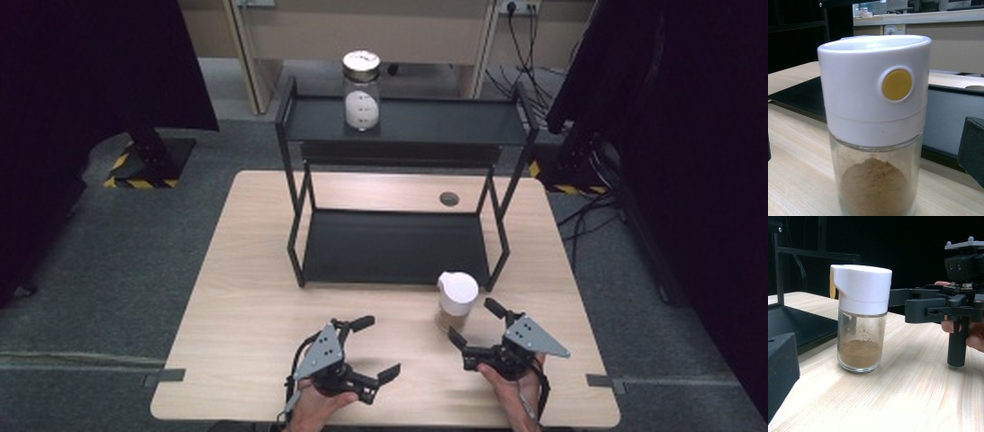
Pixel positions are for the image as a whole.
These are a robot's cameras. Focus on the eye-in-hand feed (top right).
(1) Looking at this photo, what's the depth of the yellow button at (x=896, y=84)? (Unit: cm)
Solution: About 9.2 centimetres.
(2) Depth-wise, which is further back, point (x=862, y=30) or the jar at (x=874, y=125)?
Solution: My answer is point (x=862, y=30).
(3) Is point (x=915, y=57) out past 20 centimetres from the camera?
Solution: No.
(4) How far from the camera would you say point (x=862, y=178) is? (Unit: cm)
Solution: Its depth is about 11.8 centimetres.
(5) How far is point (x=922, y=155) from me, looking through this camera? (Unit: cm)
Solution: It's about 22.7 centimetres away.
